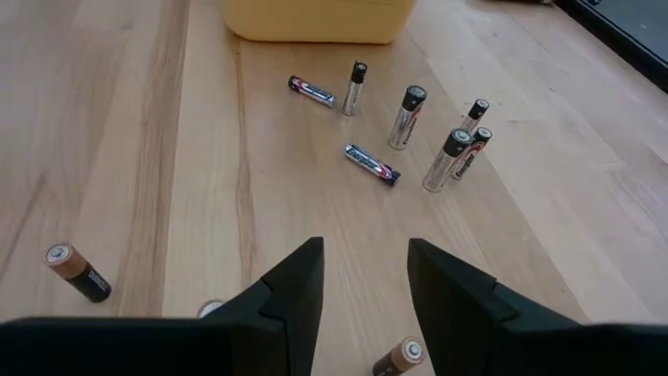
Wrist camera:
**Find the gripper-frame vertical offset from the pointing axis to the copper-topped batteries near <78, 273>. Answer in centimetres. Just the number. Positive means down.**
2.4

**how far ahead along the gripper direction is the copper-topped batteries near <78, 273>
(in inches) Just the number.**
0.8

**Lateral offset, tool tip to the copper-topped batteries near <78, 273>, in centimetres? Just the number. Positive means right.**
-11.7

